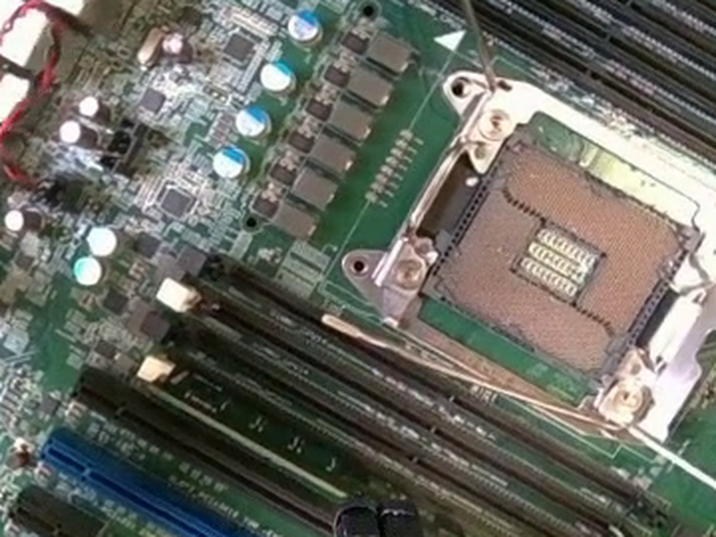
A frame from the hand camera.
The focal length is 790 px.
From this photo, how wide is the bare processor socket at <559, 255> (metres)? 0.057 metres
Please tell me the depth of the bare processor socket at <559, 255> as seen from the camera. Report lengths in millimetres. 216 millimetres
